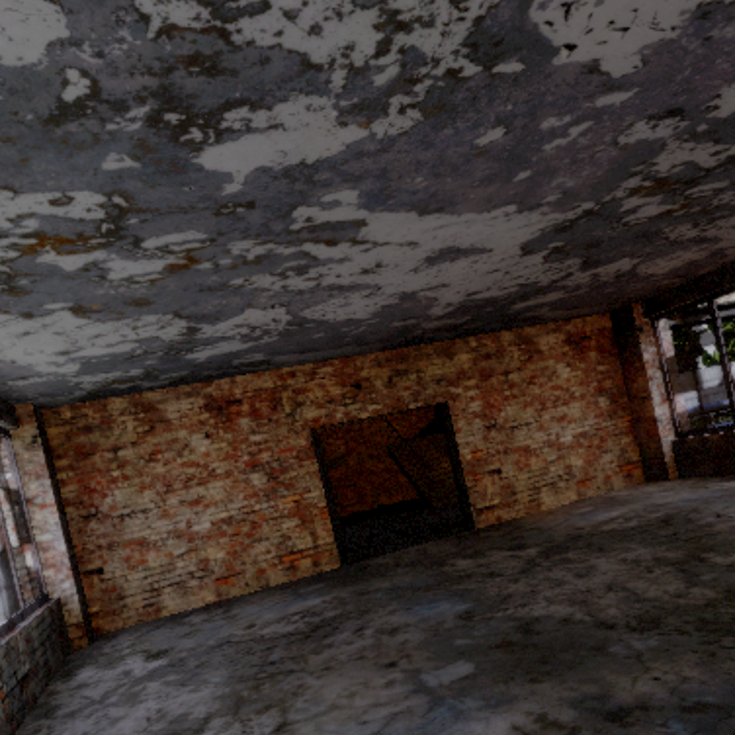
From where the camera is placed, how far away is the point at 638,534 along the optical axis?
7007 mm

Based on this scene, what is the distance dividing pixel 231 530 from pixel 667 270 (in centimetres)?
726

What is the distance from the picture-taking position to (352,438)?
63.0 ft

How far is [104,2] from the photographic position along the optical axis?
2290 mm

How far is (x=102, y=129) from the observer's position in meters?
2.94

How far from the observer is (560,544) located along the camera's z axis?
743cm

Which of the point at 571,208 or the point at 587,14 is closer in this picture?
the point at 587,14

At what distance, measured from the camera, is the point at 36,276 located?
4299 mm

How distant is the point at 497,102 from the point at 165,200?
1.86m

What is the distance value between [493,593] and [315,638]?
178 centimetres

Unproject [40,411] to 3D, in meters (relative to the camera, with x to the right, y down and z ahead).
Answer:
(-4.42, 0.67, 8.55)

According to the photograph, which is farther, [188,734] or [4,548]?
[4,548]

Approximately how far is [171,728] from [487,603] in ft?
9.56

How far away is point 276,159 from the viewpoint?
3.53 metres

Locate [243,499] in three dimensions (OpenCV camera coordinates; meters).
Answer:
(-1.85, 2.03, 9.18)

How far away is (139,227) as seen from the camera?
3.95 metres

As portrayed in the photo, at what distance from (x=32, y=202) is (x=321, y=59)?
1671 millimetres

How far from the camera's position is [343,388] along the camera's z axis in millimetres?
10006

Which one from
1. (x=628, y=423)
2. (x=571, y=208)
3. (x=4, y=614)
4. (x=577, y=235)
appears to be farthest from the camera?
(x=628, y=423)

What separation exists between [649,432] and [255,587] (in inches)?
292

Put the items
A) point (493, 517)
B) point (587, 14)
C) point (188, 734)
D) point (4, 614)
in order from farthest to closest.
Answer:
point (493, 517)
point (4, 614)
point (188, 734)
point (587, 14)

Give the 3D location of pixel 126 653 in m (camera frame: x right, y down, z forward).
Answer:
(-2.74, 3.27, 6.71)

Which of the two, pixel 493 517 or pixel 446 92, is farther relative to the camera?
pixel 493 517
